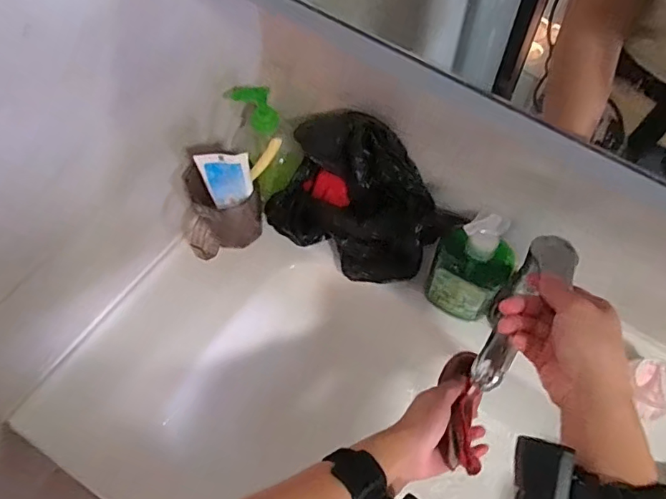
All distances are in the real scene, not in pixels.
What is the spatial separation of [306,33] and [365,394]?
457 mm

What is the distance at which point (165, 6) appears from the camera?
18.42 inches

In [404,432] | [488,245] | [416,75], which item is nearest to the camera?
[404,432]

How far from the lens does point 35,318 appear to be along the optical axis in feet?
1.72

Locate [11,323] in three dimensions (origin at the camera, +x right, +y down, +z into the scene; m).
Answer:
(-0.303, 0.073, 0.501)

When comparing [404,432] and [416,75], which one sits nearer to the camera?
[404,432]

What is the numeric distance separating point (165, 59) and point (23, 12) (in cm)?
12.7

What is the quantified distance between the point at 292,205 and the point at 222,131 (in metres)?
0.12

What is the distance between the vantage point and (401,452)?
1.375 feet

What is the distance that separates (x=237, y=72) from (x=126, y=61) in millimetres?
147

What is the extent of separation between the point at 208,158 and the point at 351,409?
0.37 metres

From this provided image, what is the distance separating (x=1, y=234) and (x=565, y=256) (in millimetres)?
495

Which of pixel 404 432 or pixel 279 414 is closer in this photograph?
pixel 404 432

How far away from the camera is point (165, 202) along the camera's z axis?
60.3 centimetres

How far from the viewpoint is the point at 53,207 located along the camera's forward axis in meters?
0.48

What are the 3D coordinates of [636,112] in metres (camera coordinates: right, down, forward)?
(0.379, -0.168, 0.608)

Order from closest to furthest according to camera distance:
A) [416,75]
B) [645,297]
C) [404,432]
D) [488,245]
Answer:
[404,432] < [488,245] < [645,297] < [416,75]

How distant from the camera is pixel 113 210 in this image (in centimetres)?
53.9

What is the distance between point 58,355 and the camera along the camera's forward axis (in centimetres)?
57.0

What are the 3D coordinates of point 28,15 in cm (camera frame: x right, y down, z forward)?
(-21.1, -16.2, 38.7)

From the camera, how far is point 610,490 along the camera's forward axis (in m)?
0.28

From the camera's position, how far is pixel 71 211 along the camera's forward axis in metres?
0.50

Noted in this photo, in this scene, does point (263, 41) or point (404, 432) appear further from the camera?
point (263, 41)
